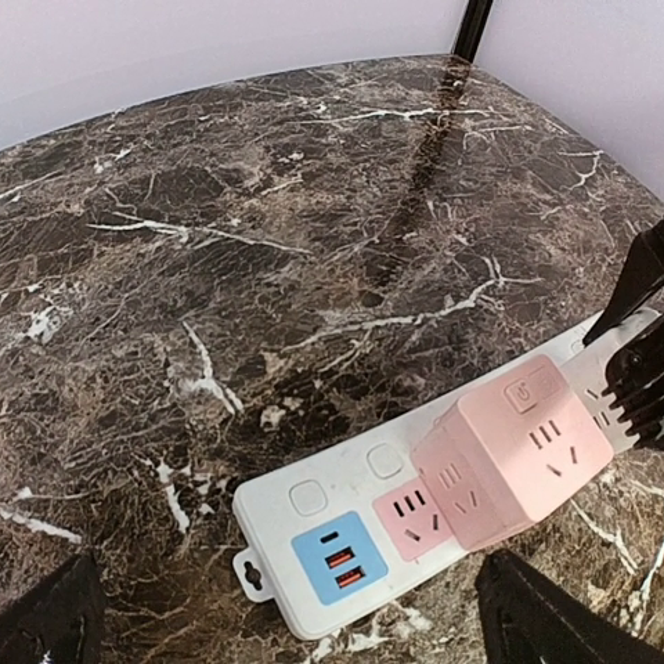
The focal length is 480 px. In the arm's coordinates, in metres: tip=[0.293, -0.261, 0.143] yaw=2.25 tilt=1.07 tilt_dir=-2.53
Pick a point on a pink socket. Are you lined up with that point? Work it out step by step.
Pink socket: at (415, 511)
Going straight down, the gripper lands at: (262, 616)
Gap right in the picture: about 0.068 m
Gap up in the picture: about 0.045 m
Picture right, in the arm's axes = (cos(yaw), sin(yaw)) = (cos(2.25), sin(2.25)) = (-0.628, 0.778)
Picture up, in the arm's axes = (-sin(yaw), cos(yaw)) = (-0.778, -0.628)
Move = gap right * picture right + gap up * picture up = 0.068 * (-0.628, 0.778) + 0.045 * (-0.778, -0.628) = (-0.078, 0.025) m
Goal = tip + move = (0.293, -0.261) + (-0.078, 0.025) = (0.215, -0.236) m
Distance to move = sqrt((-0.078)^2 + 0.025^2) = 0.082 m
Lined up (within 0.02 m)? 0.082 >= 0.02, so no
